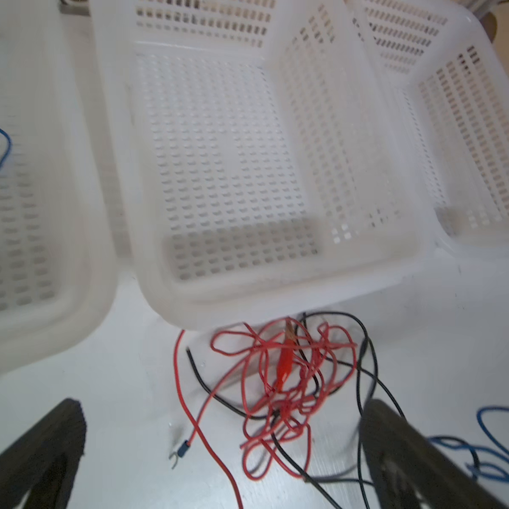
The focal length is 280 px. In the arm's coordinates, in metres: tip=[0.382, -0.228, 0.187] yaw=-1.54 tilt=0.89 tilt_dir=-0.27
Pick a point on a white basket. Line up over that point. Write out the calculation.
White basket: pixel (273, 214)
Spot straight below the gripper: (151, 389)
Offset right in the picture ≈ 0.121 m
Offset up in the picture ≈ 0.170 m
Picture right, in the arm's axes = (cos(yaw), sin(yaw)) = (cos(-1.54), sin(-1.54)) = (0.031, -1.000)
Picture up, in the arm's axes = (-sin(yaw), cos(yaw)) = (1.000, 0.031)
Move = offset right × picture right + offset up × picture up = 0.121 × (0.031, -1.000) + 0.170 × (1.000, 0.031) = (0.174, -0.116) m
New position = tip + move = (0.382, -0.228) + (0.174, -0.116) = (0.556, -0.344) m
Length of the move = √(0.174² + (-0.116)²) = 0.209 m
Already lined up (within 0.02 m)? 0.209 ≥ 0.02, so no
